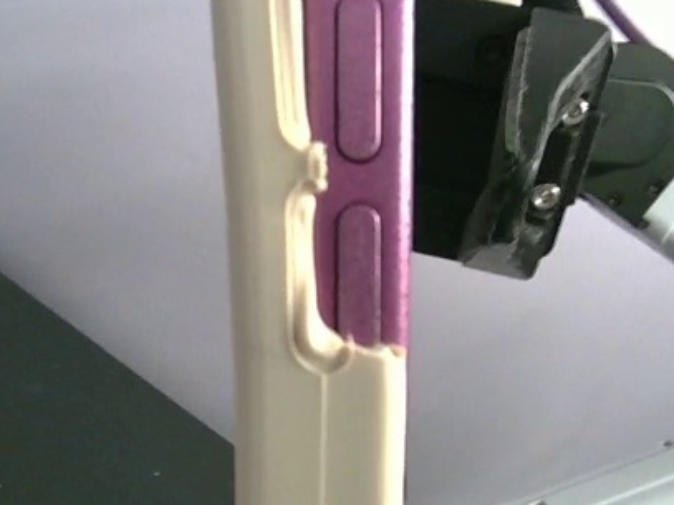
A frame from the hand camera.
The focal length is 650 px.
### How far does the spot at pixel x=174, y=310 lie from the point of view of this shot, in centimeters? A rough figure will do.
69

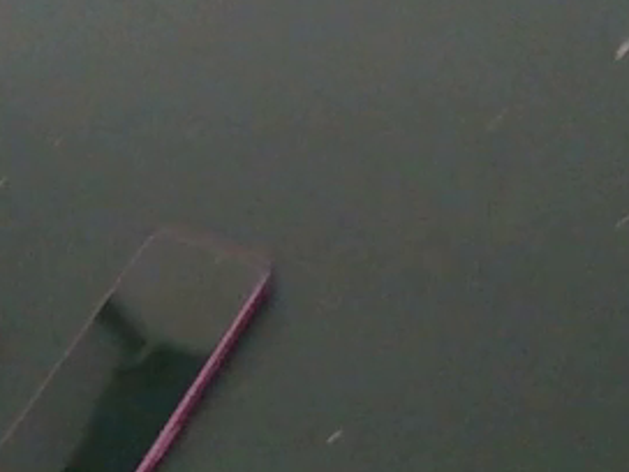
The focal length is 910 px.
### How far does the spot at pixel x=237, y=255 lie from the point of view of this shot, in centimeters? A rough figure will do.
44

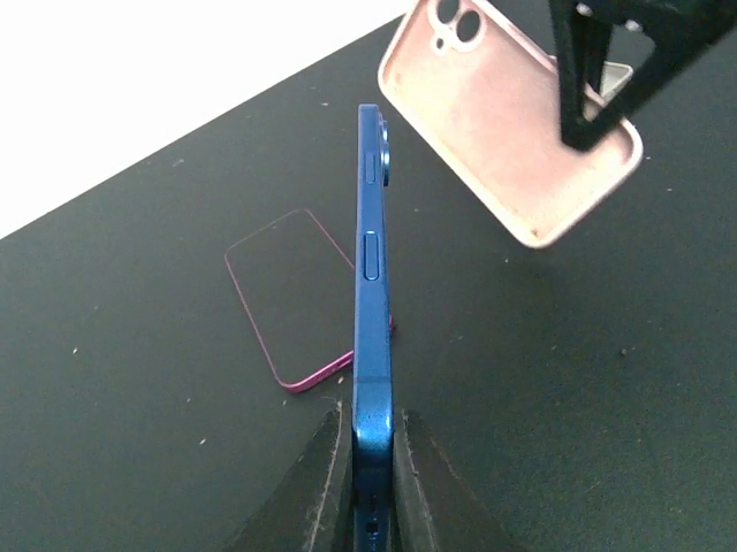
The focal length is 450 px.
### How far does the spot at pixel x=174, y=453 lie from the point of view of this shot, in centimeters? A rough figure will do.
23

